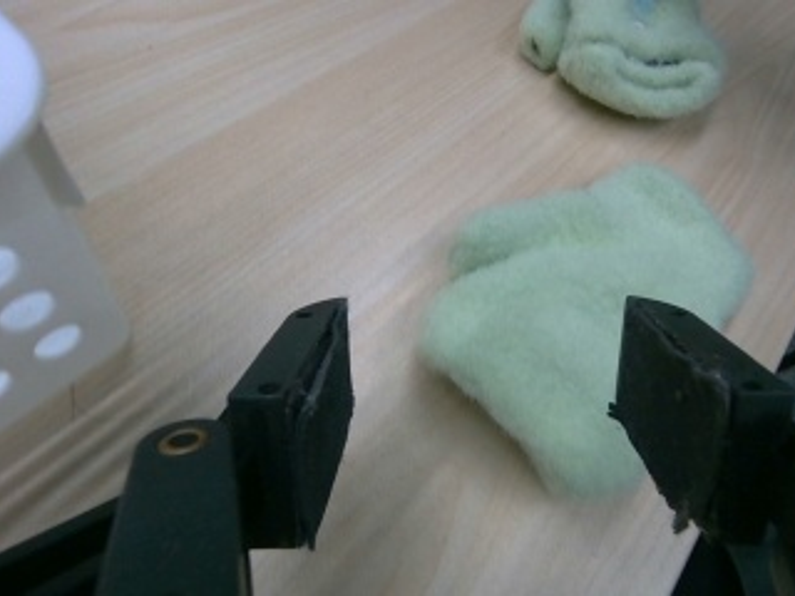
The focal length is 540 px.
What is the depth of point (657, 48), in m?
0.215
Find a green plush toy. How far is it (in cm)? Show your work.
Pixel: (632, 50)
Opposite edges: (530, 59), (724, 59)
Apparent size = 724 − 530 = 194 px
True size ≈ 8.1 cm
Distance from the camera = focal length × true size / apparent size = 540 × 8.1 / 194 = 22.5 cm
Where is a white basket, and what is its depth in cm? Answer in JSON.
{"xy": [21, 321], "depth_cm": 10.1}
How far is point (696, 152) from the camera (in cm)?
22.6
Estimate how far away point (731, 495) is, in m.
0.073
